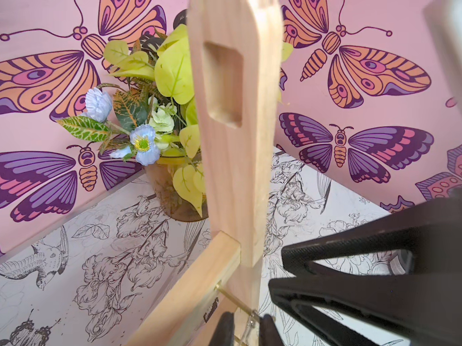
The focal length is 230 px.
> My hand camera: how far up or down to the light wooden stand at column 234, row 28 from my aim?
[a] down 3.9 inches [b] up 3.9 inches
b
